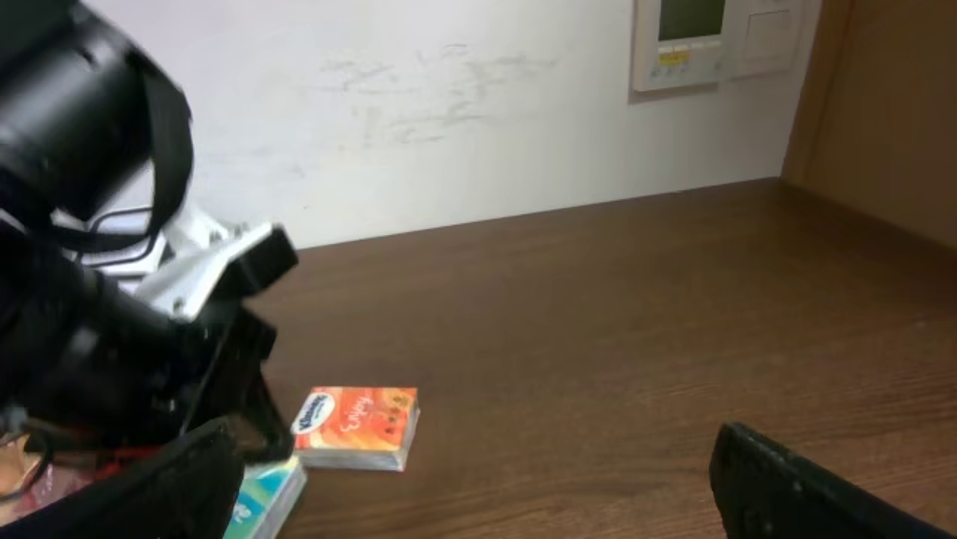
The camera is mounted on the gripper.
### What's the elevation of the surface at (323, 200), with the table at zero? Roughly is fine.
59 mm

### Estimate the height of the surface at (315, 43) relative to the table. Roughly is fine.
234 mm

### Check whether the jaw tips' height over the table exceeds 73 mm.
yes

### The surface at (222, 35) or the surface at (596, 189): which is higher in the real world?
the surface at (222, 35)

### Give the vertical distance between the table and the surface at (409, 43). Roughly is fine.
224 mm

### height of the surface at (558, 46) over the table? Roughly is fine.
204 mm

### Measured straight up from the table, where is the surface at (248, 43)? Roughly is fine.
241 mm

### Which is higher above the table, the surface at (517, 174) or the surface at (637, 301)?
the surface at (517, 174)

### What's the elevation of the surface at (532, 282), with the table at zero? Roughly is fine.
0 mm

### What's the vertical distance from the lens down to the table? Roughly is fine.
248 mm

